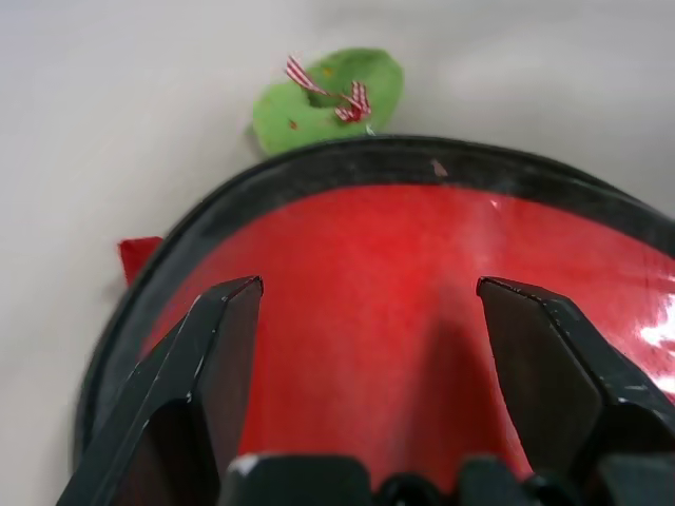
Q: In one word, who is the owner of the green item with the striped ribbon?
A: Indeterminable
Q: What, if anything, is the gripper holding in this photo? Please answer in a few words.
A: Nothing visible.
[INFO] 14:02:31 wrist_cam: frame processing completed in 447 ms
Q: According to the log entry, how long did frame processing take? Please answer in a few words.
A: 447 ms
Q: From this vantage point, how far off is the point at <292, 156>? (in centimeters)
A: 15 cm.
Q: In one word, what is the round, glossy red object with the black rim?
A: Plate
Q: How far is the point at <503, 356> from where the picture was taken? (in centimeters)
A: 9 cm.
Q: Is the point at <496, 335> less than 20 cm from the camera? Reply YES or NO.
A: YES.
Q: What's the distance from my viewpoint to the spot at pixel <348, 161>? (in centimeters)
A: 15 cm.
